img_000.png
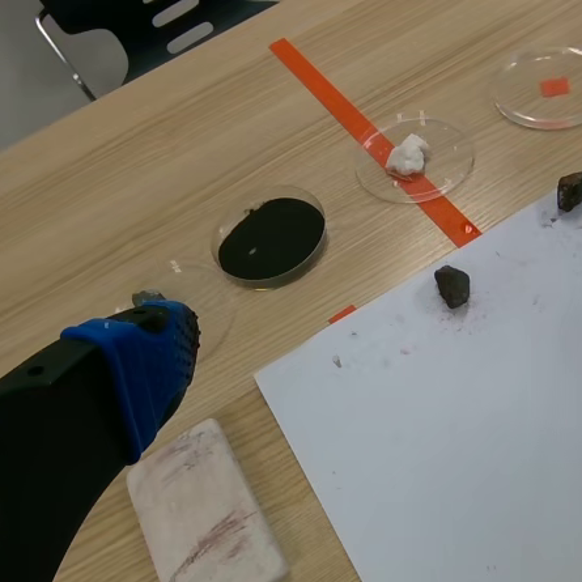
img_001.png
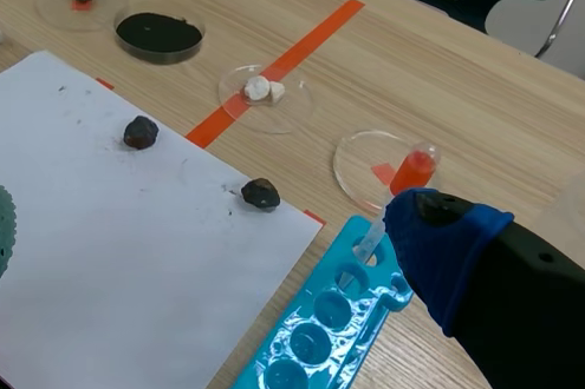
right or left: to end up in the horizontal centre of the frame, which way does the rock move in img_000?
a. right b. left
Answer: b. left
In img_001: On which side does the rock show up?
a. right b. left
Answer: b. left
